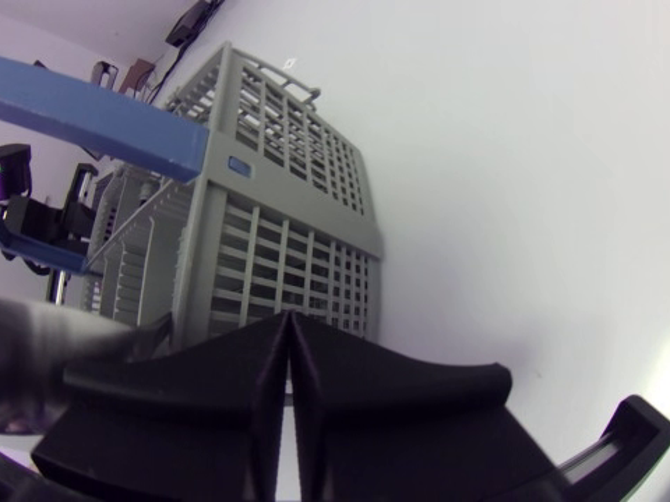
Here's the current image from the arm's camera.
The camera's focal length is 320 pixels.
Operator: From where this photo was taken, how far away is the spot at column 110, row 78 in centimetres?
Robot: About 98.1cm
Operator: Estimate the camera's range to the spot at column 168, row 416. I need it in centimetres.
Robot: About 3.7cm
Operator: Quick one: the spot at column 422, row 106 nearer the lens than the spot at column 504, row 265?
Robot: No
Operator: Check the photo: how much farther is the spot at column 313, row 78 than the spot at column 346, row 158 in centimetres?
Robot: About 8.5cm
Operator: What's the straight distance from the spot at column 313, row 78 over to the spot at column 346, row 158 in centimetres?
Robot: About 14.0cm
Operator: how far is the spot at column 504, row 265 from the spot at column 422, row 106 in real life
I need it in centimetres.
Robot: About 11.5cm
Operator: What distance separates the spot at column 332, row 176 from the camera in centimetres?
Robot: About 16.1cm
